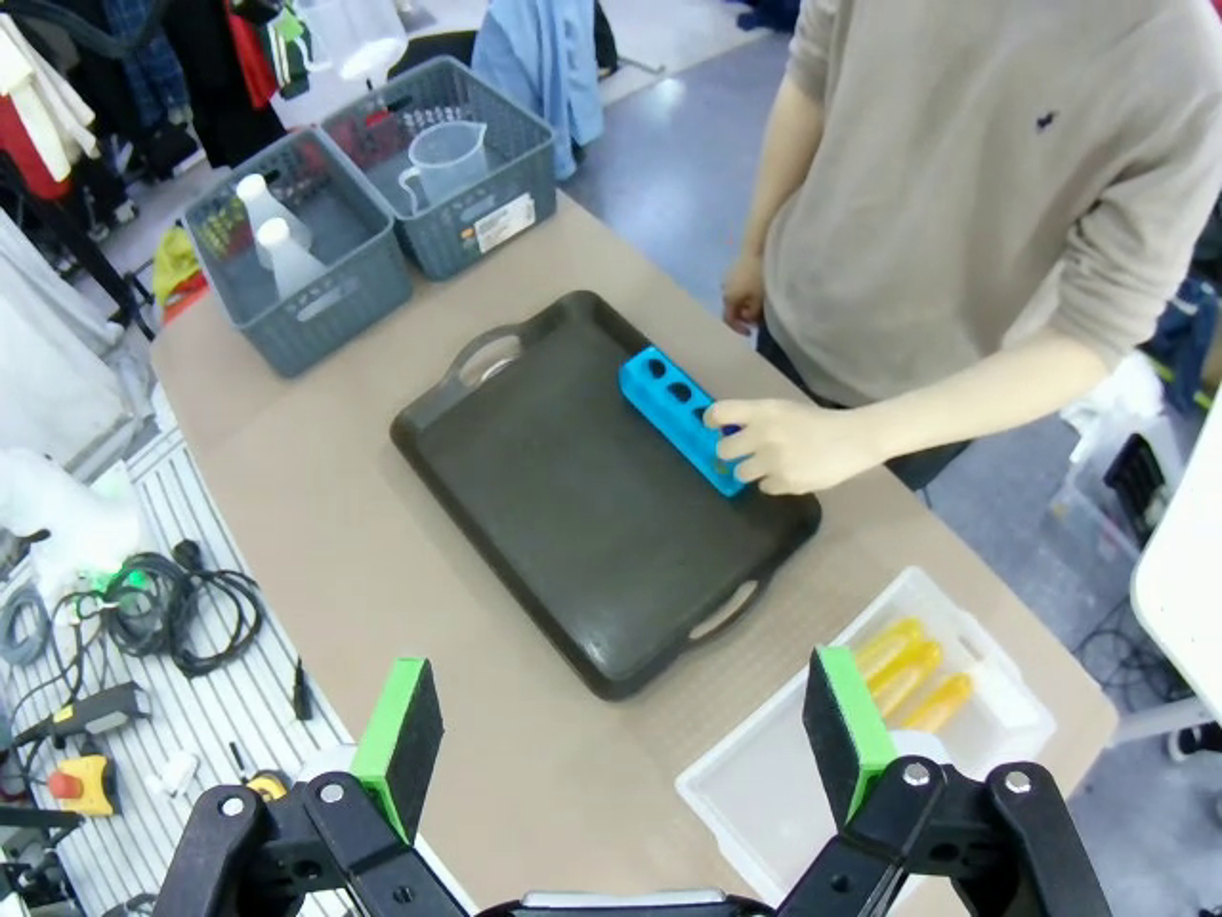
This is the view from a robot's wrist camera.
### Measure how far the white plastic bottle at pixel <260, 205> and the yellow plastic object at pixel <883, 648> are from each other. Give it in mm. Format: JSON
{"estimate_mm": 884}

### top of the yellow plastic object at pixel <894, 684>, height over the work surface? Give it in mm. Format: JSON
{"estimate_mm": 29}

